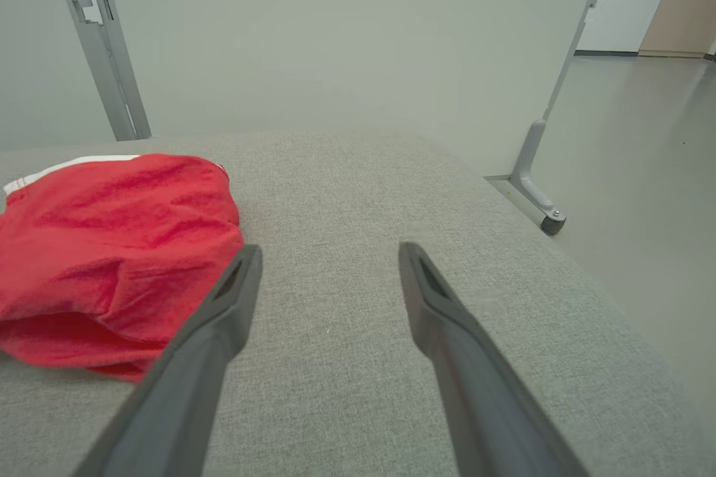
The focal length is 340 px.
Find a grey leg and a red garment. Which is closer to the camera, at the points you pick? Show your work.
Grey leg: at (521, 177), depth: about 102.1 cm
Red garment: at (80, 275), depth: about 16.6 cm
Depths: 16.6 < 102.1
Closer to the camera: red garment
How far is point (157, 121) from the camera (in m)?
0.71
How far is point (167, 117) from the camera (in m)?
0.71
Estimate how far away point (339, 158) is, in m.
0.40
